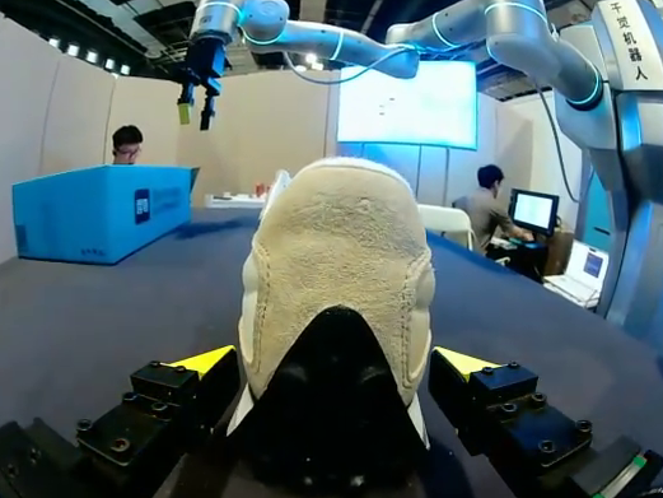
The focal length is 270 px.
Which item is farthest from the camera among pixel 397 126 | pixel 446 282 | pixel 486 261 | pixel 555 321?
pixel 397 126

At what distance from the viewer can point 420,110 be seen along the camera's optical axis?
1.578 metres

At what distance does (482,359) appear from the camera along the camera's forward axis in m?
0.169

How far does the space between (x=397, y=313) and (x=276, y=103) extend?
2.429m

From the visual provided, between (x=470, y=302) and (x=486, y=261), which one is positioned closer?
(x=470, y=302)

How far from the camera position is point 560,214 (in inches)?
82.65

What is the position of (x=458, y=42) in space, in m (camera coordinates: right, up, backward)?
(0.283, 0.464, -0.420)

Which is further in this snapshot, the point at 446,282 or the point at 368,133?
the point at 368,133

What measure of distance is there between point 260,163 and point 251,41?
1.824 m

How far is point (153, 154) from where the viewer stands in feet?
6.782

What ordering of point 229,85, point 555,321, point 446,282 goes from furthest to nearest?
point 229,85, point 446,282, point 555,321

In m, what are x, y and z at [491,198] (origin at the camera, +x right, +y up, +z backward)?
(1.259, 0.402, -1.822)

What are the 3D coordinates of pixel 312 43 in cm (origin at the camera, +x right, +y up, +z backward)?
(-4.9, 50.5, -52.1)

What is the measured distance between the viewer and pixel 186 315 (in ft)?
0.683

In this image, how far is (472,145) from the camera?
1.446 m

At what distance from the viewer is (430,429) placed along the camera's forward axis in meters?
0.111

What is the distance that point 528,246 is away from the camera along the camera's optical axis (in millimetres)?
1777

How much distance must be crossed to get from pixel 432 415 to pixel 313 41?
0.724 metres

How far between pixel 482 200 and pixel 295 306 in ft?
6.989

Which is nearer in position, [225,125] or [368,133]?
[368,133]

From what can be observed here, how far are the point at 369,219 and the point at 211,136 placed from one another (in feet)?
8.625

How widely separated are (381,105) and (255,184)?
1.260 meters

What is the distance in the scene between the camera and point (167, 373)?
0.224 ft
